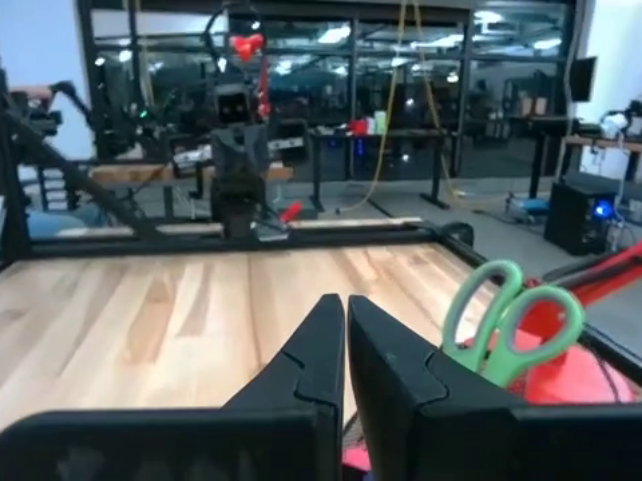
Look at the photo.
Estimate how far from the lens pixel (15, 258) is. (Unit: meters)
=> 0.676
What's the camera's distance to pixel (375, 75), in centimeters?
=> 446.8
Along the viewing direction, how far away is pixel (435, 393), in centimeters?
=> 6.2
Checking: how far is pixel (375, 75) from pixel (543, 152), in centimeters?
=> 179.2
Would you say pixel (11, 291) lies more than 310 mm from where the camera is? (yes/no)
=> yes
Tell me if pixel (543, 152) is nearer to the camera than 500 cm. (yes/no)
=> yes
